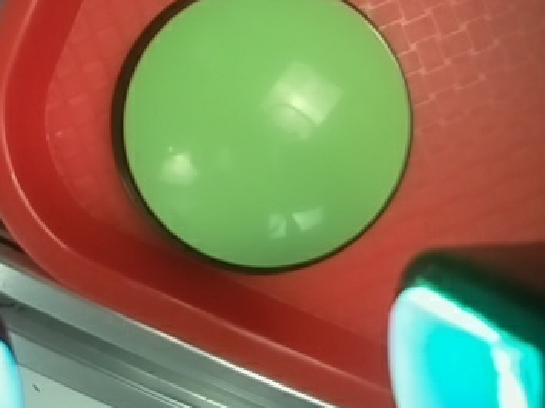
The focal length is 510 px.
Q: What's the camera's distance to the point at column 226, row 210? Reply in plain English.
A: The point at column 226, row 210 is at a depth of 4.9 inches.
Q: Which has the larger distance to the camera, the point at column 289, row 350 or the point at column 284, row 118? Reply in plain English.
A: Given the point at column 289, row 350 and the point at column 284, row 118, the farther one from the lens is the point at column 289, row 350.
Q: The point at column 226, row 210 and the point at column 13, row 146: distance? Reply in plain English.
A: The vector from the point at column 226, row 210 to the point at column 13, row 146 has a length of 2.6 inches.
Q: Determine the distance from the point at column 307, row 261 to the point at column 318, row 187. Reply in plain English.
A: Taking depth into account, the point at column 307, row 261 and the point at column 318, row 187 are 0.7 inches apart.
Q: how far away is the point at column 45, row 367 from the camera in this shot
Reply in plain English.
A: The depth of the point at column 45, row 367 is 5.9 inches.
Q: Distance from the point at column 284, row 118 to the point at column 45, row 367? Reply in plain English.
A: The real-world distance between the point at column 45, row 367 and the point at column 284, row 118 is approximately 4.1 inches.
